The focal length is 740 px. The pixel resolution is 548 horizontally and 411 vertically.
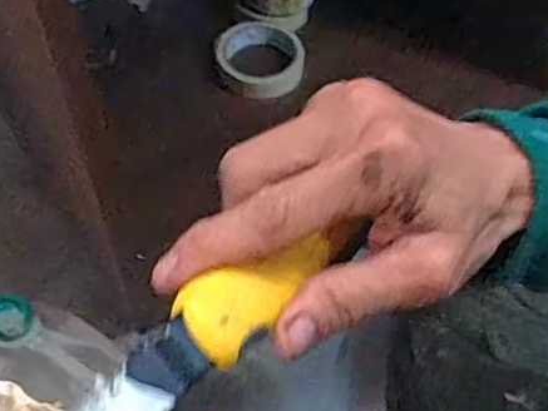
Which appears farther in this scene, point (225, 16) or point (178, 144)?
point (178, 144)

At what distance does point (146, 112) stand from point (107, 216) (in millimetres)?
164

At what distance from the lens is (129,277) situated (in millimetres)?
1071

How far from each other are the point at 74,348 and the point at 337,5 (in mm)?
489

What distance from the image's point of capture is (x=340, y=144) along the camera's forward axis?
26.2 cm

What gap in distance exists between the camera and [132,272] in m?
1.069

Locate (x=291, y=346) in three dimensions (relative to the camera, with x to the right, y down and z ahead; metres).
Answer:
(0.006, 0.048, 0.249)

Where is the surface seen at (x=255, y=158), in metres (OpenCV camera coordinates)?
(-0.007, -0.017, 0.273)

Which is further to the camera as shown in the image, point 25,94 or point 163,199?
point 163,199

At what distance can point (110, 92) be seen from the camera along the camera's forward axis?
3.090 feet

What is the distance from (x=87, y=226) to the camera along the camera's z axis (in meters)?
1.032

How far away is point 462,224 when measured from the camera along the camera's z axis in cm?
26.4

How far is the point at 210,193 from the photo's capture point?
1.020m

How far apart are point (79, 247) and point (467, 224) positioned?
84.5 cm

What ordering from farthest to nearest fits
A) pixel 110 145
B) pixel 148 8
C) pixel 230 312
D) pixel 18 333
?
pixel 110 145
pixel 148 8
pixel 18 333
pixel 230 312

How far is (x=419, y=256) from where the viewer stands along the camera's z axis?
0.849ft

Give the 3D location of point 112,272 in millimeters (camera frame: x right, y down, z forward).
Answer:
(-231, 96, 1062)

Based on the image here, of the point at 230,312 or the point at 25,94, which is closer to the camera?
the point at 230,312

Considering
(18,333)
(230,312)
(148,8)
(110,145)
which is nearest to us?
(230,312)

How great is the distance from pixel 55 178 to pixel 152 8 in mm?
265

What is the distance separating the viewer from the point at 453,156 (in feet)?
0.883

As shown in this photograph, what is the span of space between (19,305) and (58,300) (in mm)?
357

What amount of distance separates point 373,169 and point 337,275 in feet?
0.129
